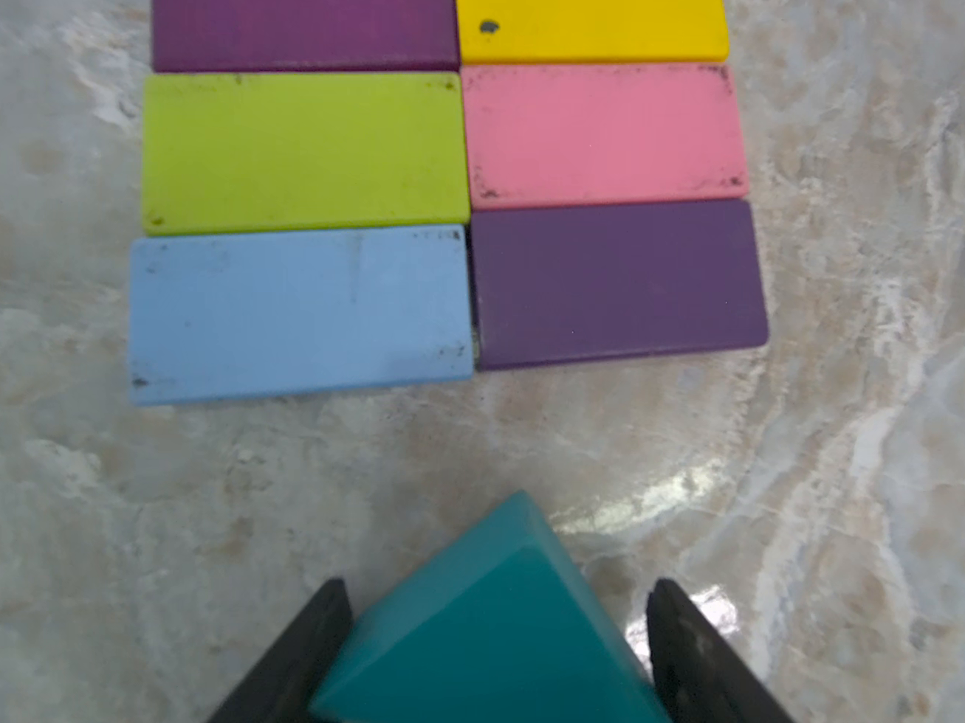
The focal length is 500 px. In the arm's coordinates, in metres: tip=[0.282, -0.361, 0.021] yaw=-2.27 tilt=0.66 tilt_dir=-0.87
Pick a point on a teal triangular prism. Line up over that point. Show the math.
Teal triangular prism: at (495, 650)
Going straight down, the gripper lands at: (502, 598)
Error right in the image ≈ -0.004 m
Error up in the image ≈ 0.002 m
Image right, in the arm's axes = (cos(yaw), sin(yaw)) = (cos(-2.27), sin(-2.27)) = (-0.644, -0.765)
Image up, in the arm's axes = (-sin(yaw), cos(yaw)) = (0.765, -0.644)
Move = error right · image right + error up · image up = -0.004 · (-0.644, -0.765) + 0.002 · (0.765, -0.644) = (0.004, 0.002) m
New position = tip + move = (0.282, -0.361) + (0.004, 0.002) = (0.286, -0.359) m
Distance to move = √(0.004² + 0.002²) = 0.004 m
Lined up before the move (within 0.02 m)? 0.004 < 0.02, so yes
